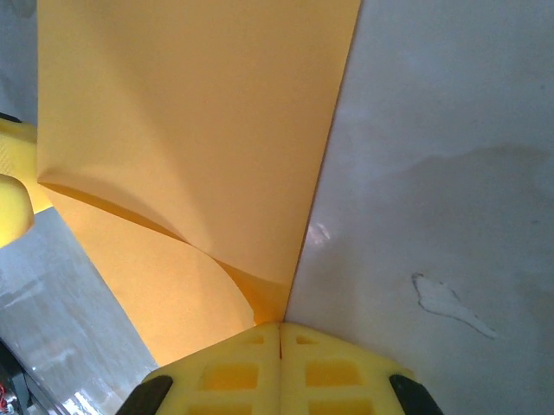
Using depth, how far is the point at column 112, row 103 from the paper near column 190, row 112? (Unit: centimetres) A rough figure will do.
3cm
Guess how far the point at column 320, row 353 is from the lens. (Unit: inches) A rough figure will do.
3in
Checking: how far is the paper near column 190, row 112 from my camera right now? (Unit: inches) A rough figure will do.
3in
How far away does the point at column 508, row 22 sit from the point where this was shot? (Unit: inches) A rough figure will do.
2in
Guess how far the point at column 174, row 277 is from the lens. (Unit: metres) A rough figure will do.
0.11m
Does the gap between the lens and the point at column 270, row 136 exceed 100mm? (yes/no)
no
